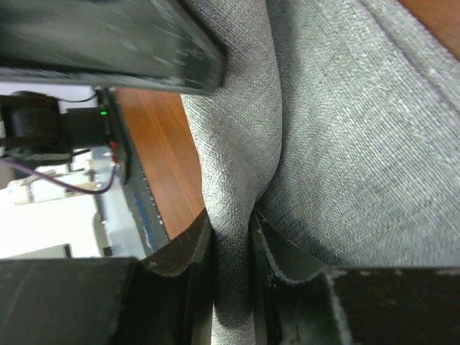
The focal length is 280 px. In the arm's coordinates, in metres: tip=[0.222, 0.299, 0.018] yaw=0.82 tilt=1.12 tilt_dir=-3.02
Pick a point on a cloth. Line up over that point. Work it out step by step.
Cloth: at (329, 127)
Where the gripper would land: (250, 206)
Offset right in the image ≈ 0.050 m
Offset up in the image ≈ 0.046 m
Image right, in the arm's axes = (cos(yaw), sin(yaw)) = (cos(0.82), sin(0.82)) = (0.682, 0.731)
Image up, in the arm's axes = (-sin(yaw), cos(yaw)) = (-0.731, 0.682)
Move = offset right × image right + offset up × image up = 0.050 × (0.682, 0.731) + 0.046 × (-0.731, 0.682) = (0.000, 0.068) m
Goal = tip + move = (0.222, 0.299) + (0.000, 0.068) = (0.222, 0.367) m
Distance to move = √(0.000² + 0.068²) = 0.068 m
Lined up to begin with (within 0.02 m)? 0.068 ≥ 0.02, so no
